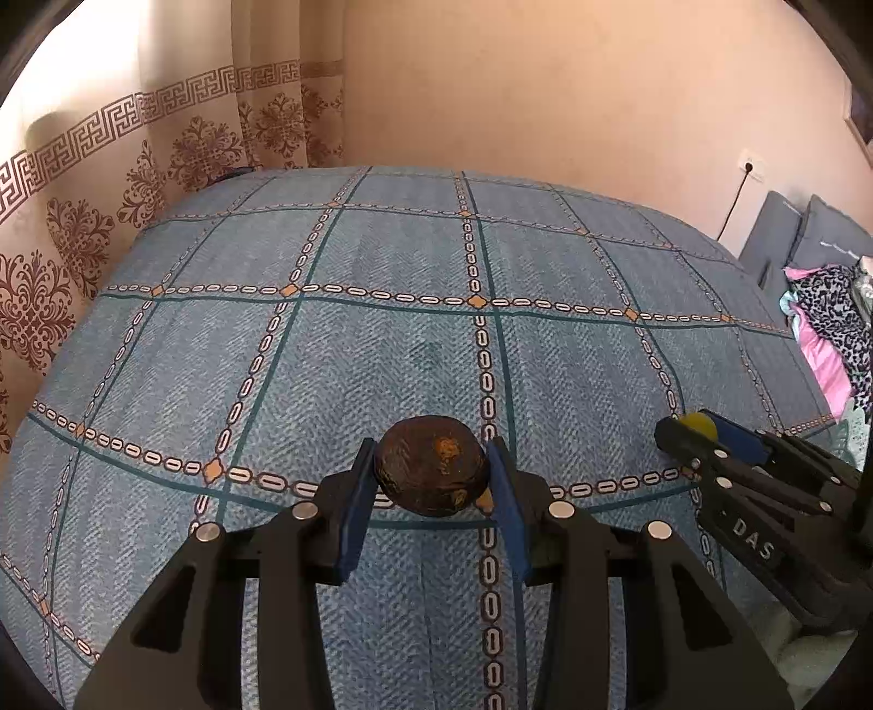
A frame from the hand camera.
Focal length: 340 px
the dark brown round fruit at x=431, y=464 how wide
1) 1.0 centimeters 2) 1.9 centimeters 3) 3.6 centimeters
3
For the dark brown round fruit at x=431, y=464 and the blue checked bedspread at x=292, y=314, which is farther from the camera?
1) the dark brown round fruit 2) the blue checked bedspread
2
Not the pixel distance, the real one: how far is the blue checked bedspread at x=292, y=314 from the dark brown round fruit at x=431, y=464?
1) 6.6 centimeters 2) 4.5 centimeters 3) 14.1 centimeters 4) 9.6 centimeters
3
